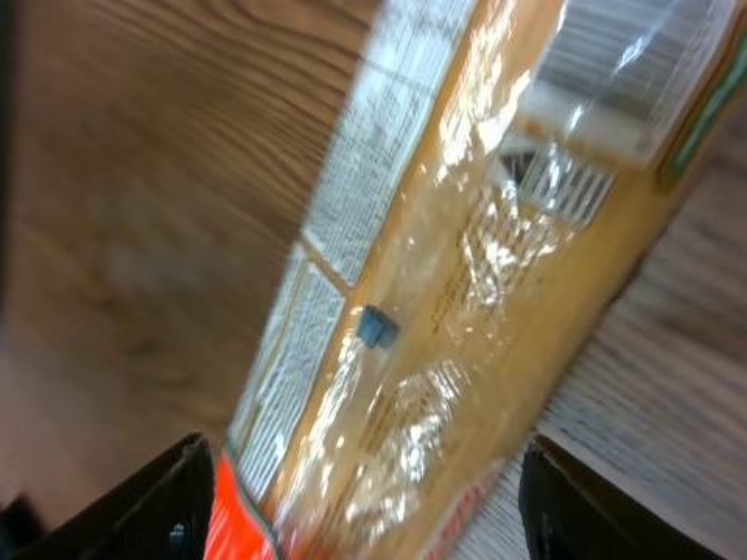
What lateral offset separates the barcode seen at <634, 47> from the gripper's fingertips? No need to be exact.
Looks like 0.05 meters to the right.
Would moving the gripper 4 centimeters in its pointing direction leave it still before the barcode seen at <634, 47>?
no
